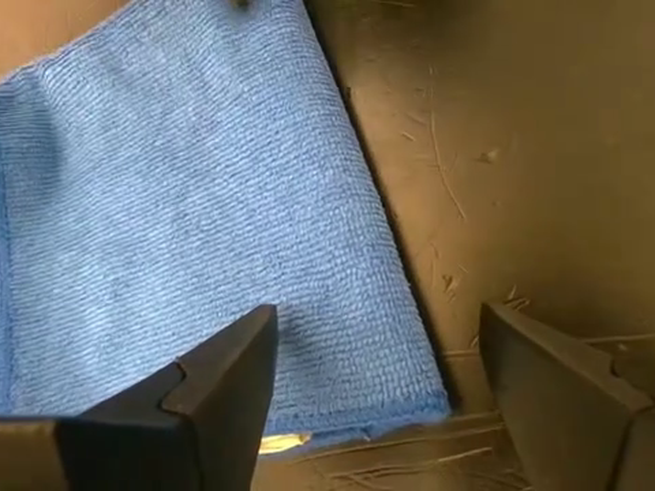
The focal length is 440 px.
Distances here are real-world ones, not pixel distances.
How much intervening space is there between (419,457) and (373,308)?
3.5cm

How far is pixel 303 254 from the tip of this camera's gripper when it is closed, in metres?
0.027

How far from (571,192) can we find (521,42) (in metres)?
0.038

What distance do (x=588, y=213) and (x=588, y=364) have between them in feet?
0.117

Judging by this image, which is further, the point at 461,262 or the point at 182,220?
the point at 182,220

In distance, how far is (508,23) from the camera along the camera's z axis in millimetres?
103

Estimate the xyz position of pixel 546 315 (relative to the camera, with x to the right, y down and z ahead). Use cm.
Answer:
(4.7, 1.5, 9.2)

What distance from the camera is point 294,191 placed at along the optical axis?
117mm

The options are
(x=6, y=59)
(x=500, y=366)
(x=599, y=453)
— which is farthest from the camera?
(x=6, y=59)

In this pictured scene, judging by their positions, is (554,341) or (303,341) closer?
(554,341)

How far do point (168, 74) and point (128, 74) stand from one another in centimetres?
1.6

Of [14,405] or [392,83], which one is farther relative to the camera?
[14,405]

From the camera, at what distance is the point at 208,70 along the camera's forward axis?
0.430 ft

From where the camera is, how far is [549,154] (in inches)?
3.78

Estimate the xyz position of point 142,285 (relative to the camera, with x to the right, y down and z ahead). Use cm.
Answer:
(-5.4, 1.2, 13.0)

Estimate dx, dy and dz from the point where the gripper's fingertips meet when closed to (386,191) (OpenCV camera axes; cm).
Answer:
(0.1, -3.4, 0.1)

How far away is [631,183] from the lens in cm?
8.9

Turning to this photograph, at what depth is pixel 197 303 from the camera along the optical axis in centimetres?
12.3

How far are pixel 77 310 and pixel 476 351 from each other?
11.9 centimetres

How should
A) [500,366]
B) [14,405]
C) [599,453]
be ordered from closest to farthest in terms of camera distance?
1. [599,453]
2. [500,366]
3. [14,405]

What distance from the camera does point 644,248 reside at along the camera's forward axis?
8.7 centimetres

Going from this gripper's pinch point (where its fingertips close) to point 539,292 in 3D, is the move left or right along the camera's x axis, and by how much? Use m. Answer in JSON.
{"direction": "right", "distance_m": 0.032}

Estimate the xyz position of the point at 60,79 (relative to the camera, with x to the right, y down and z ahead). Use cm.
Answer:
(-9.0, -5.6, 15.1)

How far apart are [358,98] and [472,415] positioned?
8.2 cm

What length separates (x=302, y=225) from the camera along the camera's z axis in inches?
4.51

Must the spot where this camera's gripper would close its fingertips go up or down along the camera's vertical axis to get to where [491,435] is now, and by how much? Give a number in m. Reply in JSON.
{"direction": "down", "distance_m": 0.021}

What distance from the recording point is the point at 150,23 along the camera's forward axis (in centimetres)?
14.2
